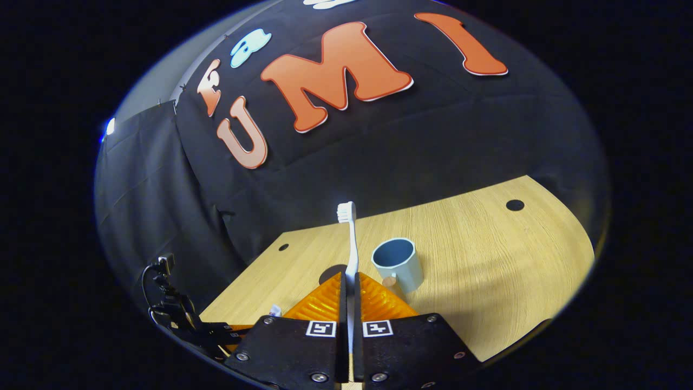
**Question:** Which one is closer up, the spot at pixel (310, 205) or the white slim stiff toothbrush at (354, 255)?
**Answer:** That's the white slim stiff toothbrush at (354, 255).

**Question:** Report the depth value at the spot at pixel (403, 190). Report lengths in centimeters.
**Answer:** The camera is 53.6 cm from the spot at pixel (403, 190).

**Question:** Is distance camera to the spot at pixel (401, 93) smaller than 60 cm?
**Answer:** yes

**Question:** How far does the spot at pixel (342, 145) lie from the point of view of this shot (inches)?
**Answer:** 19.7 in from the camera.

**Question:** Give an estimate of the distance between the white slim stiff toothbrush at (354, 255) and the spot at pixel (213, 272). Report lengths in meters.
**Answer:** About 1.129 m, straight-line.

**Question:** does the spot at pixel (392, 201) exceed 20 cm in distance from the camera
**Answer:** yes

